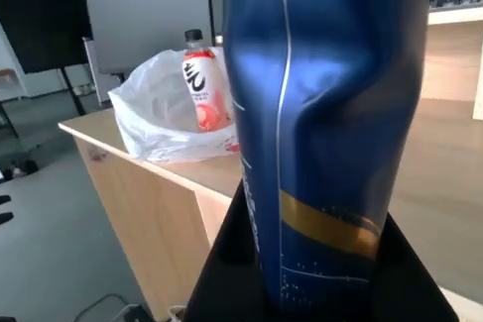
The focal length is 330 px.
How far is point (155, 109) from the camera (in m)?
0.590
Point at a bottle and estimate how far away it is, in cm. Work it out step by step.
Location: (200, 67)
Edges: (187, 84), (221, 74)
Size in pixels = √((221 - 187)² + (84 - 74)²) = 35 px
Physical size ≈ 6.5 cm
Distance from the camera = focal length · physical size / size in pixels = 330 · 6.5 / 35 = 61.3 cm
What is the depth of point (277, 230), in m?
0.063
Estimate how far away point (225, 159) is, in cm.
56.7
